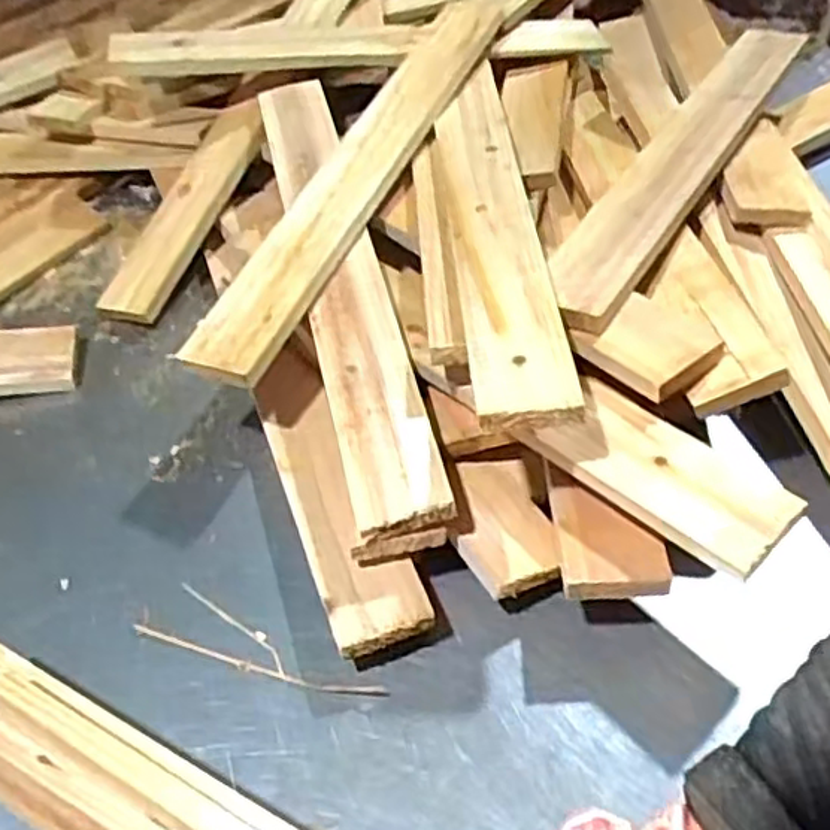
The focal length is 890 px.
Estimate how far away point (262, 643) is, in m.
0.55
